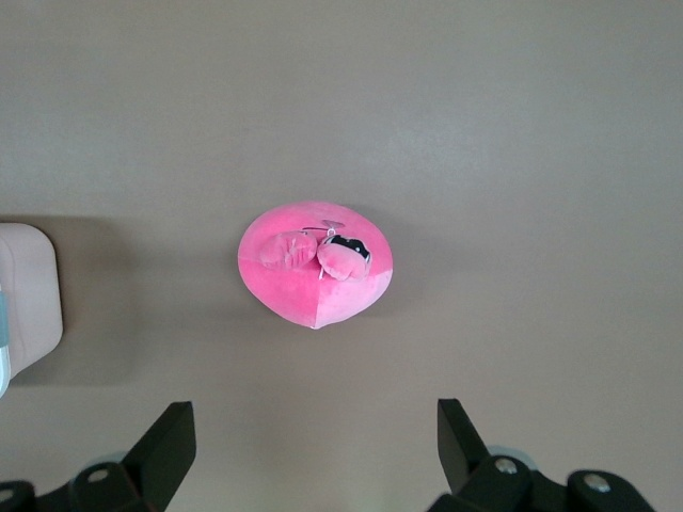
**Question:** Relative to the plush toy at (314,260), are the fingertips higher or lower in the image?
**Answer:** In the image, the fingertips appear lower than the plush toy at (314,260).

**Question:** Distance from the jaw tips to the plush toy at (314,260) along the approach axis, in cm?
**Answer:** Still 26.6 cm.

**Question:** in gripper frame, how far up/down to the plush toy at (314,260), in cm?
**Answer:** Shift 2.6 cm up.

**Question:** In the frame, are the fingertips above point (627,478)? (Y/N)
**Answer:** Y.

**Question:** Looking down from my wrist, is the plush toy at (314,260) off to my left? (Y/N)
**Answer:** Y

